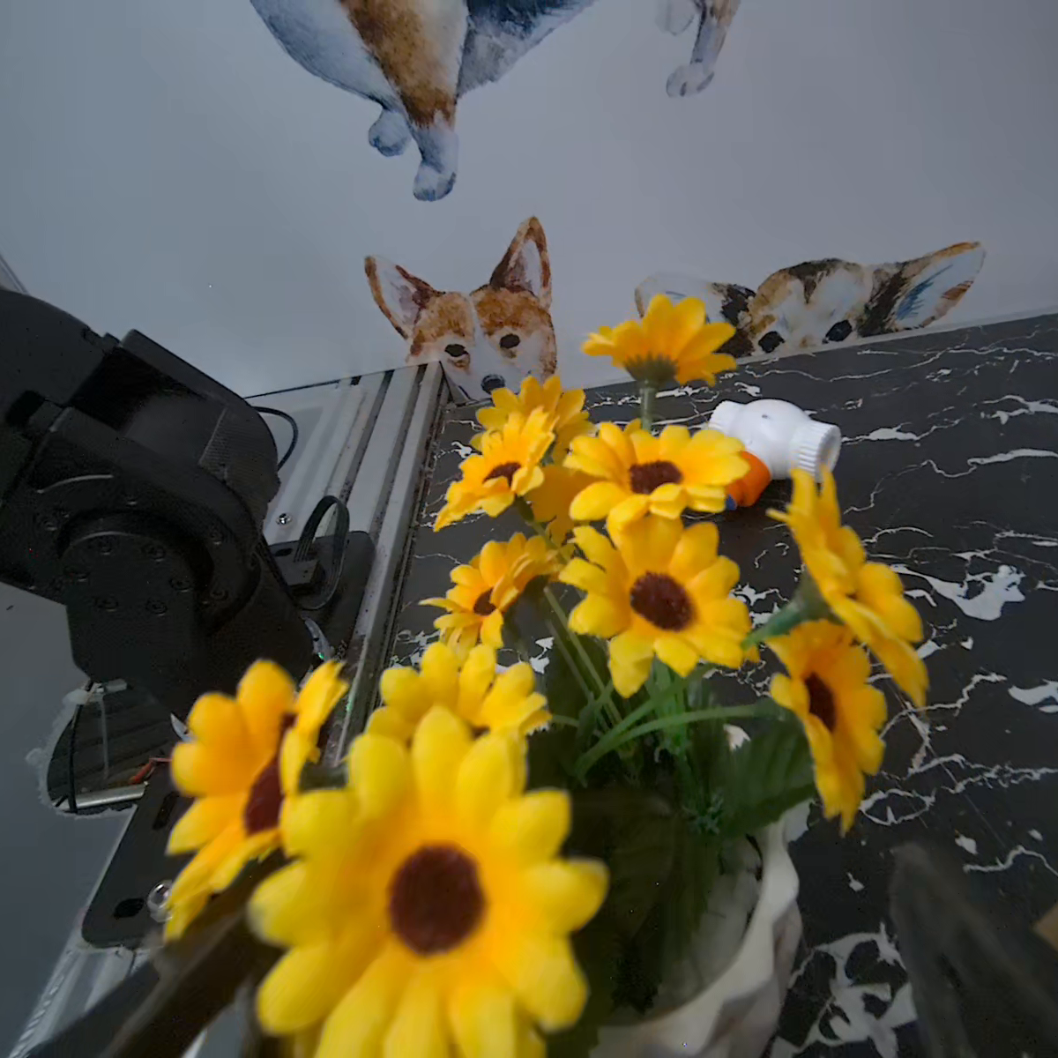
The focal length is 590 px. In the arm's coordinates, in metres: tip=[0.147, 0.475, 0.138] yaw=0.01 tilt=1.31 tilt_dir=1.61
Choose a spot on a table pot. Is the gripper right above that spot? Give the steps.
Table pot: at (718, 951)
Spot straight below the gripper: (634, 973)
Gap right in the image ~ 0.019 m
Gap up in the image ~ 0.003 m
Image right, in the arm's axes = (cos(yaw), sin(yaw)) = (cos(0.01), sin(0.01)) = (1.000, 0.010)
Image up, in the arm's axes = (-sin(yaw), cos(yaw)) = (-0.010, 1.000)
Move = gap right * image right + gap up * image up = 0.019 * (1.000, 0.010) + 0.003 * (-0.010, 1.000) = (0.019, 0.003) m
Goal = tip + move = (0.147, 0.475) + (0.019, 0.003) = (0.166, 0.478) m
Length of the move = sqrt(0.019**2 + 0.003**2) = 0.019 m
Lined up (within 0.02 m)? 0.019 < 0.02, so yes
